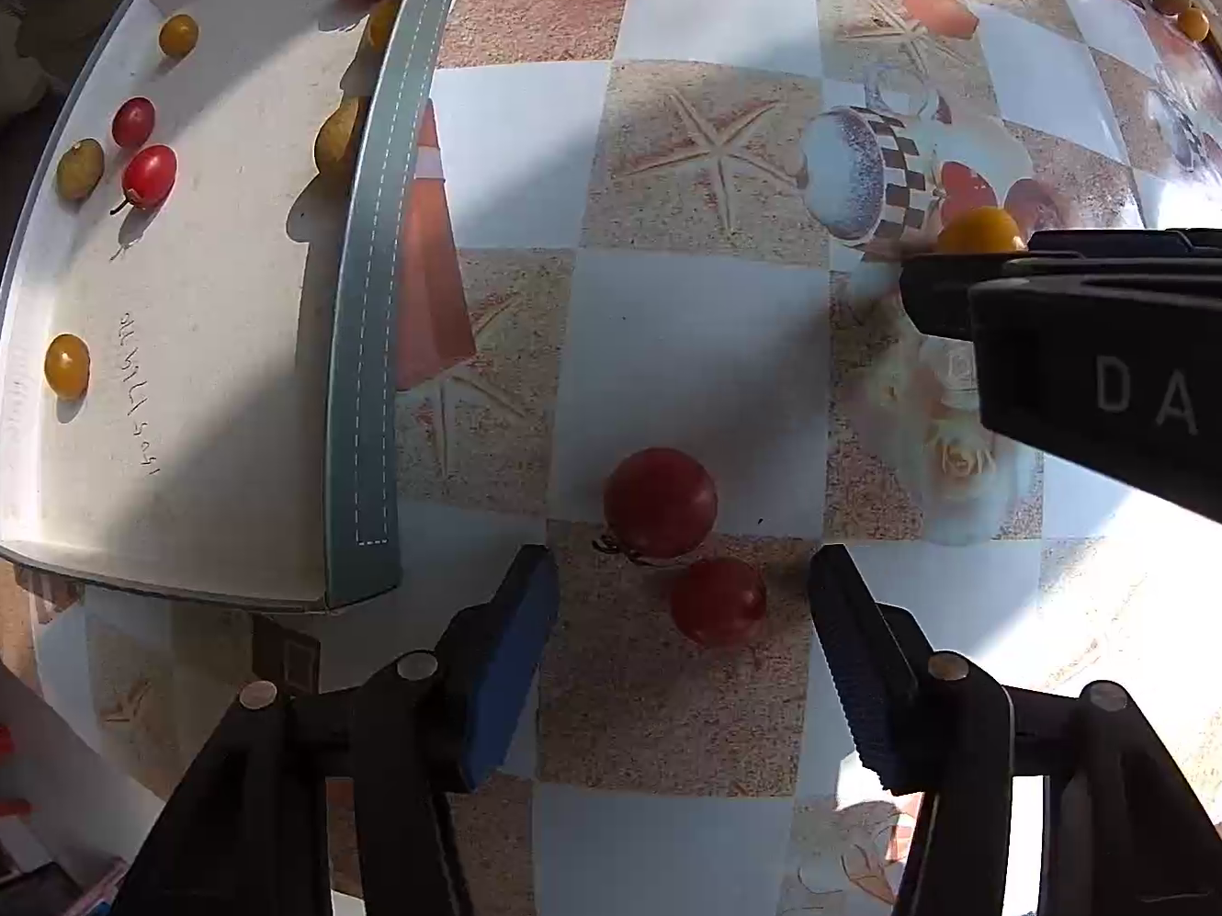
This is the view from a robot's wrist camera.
The red cherry tomato at (716, 601) lies at roughly 110mm from the camera.
The true width of the red cherry tomato at (716, 601) is 20mm.
A string stretched from the red cherry tomato at (716, 601) to the tan fruit at (338, 136) would measure 146mm.
